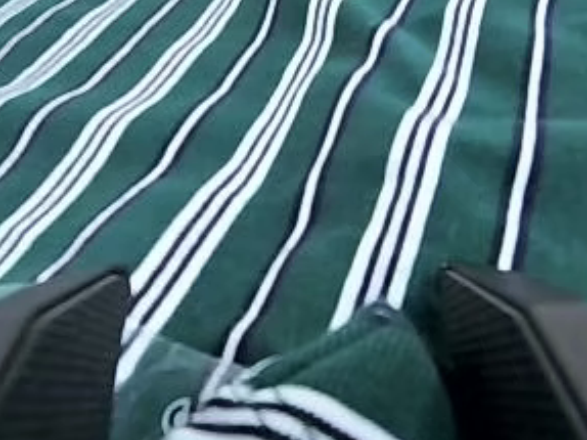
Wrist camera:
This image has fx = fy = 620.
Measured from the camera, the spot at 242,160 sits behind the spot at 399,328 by 62 mm.
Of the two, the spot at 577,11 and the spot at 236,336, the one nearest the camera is the spot at 236,336.
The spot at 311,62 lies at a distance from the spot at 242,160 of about 45 mm.
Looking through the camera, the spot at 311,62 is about 181 mm away.
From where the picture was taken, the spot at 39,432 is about 63 mm away.
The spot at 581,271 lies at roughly 114 mm from the camera.
